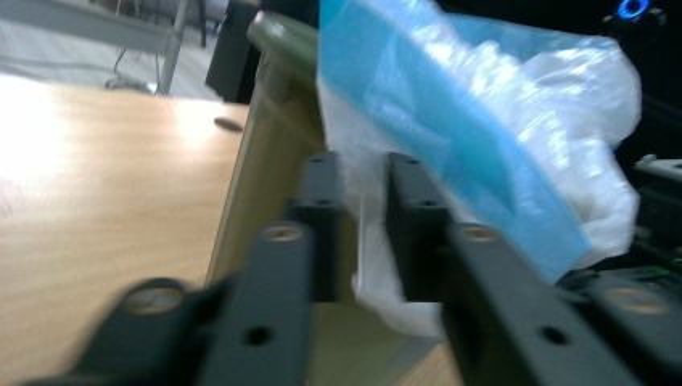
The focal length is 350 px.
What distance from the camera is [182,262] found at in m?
0.28

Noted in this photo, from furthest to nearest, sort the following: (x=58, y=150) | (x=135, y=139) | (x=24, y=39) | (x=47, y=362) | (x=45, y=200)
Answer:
(x=24, y=39) → (x=135, y=139) → (x=58, y=150) → (x=45, y=200) → (x=47, y=362)

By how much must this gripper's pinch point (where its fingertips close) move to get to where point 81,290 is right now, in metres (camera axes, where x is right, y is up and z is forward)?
(-0.173, -0.068, 0.117)

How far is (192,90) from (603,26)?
2.22 m

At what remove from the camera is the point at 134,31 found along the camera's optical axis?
1.70 m

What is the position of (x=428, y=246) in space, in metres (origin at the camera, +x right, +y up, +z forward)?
(0.020, -0.012, 0.079)

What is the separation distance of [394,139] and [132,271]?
231mm

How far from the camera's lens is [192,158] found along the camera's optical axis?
1.391 ft

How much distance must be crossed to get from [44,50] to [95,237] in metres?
2.24

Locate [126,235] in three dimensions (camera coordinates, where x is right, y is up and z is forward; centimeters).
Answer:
(-17.2, -3.4, 27.8)

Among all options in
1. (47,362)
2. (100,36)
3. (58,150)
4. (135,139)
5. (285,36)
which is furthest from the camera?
(100,36)

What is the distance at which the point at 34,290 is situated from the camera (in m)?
0.21

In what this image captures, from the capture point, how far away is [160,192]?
34.2 cm

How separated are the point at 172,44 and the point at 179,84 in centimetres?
54.6

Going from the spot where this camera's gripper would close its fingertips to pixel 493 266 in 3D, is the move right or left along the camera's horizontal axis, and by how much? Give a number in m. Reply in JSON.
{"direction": "right", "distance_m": 0.023}

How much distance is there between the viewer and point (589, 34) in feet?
3.53

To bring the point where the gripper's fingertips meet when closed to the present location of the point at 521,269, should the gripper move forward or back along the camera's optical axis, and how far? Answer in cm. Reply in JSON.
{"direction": "back", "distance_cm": 4.5}

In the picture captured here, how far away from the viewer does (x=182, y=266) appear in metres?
0.28

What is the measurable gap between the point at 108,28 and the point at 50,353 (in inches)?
75.04

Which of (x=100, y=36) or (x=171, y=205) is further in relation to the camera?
(x=100, y=36)

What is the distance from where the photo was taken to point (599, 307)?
5.6cm

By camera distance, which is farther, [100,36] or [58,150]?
[100,36]

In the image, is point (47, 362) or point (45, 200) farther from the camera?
point (45, 200)

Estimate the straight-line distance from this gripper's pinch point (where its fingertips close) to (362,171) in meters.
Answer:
0.007

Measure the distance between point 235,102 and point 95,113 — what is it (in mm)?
1621

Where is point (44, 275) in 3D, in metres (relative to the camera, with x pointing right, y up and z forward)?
(-0.190, -0.053, 0.222)

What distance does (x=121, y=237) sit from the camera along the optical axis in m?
0.28
